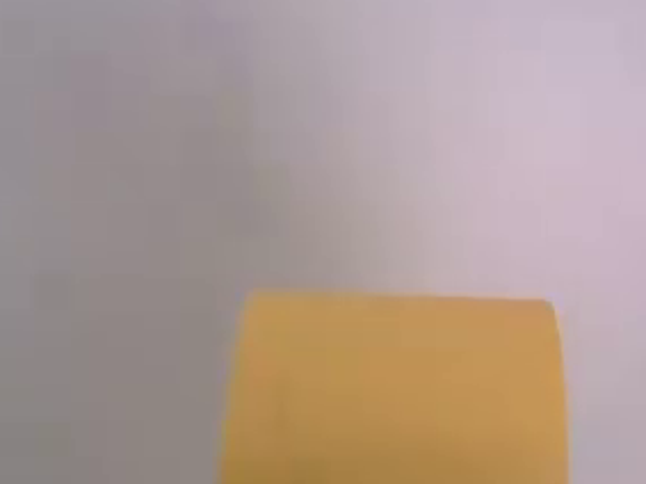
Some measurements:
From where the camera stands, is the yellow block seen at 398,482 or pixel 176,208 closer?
Closer: the yellow block seen at 398,482

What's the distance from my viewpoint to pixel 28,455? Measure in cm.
15.8 cm from the camera.

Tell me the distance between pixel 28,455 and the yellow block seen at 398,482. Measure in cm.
Best guess: 10.1 cm.

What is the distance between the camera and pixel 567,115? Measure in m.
That's 0.150 m.

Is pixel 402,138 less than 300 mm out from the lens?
Yes.

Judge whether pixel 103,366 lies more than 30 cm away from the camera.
No.

